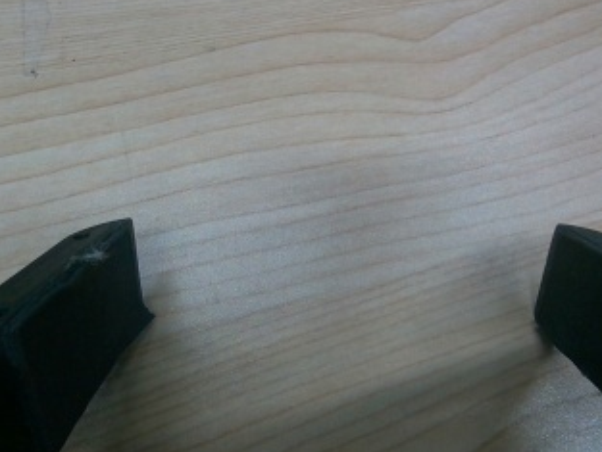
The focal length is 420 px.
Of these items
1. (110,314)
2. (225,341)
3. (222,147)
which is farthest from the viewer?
(222,147)

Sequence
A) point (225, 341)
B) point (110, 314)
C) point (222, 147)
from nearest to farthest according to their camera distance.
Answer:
point (110, 314)
point (225, 341)
point (222, 147)

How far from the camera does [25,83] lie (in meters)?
0.126

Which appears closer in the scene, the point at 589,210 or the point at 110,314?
the point at 110,314

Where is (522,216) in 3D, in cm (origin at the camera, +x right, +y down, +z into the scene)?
(5.8, -0.3, 10.9)

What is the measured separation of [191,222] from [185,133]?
0.092ft

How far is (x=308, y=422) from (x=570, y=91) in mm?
121

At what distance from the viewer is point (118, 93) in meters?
0.125

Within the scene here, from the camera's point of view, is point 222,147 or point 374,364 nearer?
point 374,364

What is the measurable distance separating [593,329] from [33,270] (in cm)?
9.7

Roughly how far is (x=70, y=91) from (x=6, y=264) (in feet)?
0.181

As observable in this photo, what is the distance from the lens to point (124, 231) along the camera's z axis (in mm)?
81

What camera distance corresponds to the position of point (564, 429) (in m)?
0.088

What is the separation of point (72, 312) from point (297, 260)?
5.2cm

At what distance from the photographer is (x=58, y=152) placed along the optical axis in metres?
0.116

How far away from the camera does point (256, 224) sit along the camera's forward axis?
108mm

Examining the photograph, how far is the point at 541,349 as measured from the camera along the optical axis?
9.5 centimetres

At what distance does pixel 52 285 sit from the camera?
0.063 m

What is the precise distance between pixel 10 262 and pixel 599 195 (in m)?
0.153

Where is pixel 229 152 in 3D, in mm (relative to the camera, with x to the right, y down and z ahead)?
(-20, -20, 117)

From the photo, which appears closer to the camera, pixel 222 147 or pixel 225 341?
pixel 225 341

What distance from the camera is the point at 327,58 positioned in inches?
5.17

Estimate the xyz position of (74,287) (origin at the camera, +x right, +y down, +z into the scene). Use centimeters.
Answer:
(-3.6, 1.0, 6.6)
